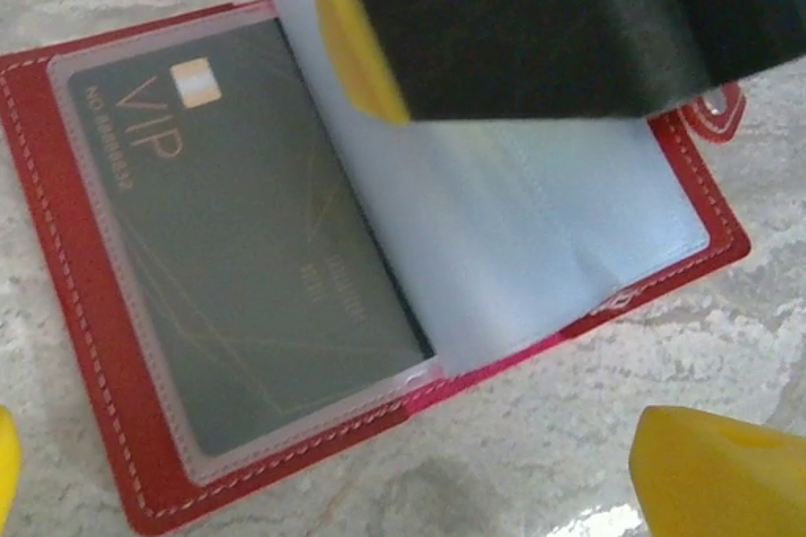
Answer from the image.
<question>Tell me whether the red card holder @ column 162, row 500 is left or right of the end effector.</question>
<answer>left</answer>
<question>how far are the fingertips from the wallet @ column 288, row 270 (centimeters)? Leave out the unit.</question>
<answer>5</answer>
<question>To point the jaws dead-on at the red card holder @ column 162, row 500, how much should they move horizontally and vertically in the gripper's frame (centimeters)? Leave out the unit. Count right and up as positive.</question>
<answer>[-3, -3]</answer>
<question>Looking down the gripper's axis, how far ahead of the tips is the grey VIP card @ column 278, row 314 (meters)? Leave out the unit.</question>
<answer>0.04</answer>
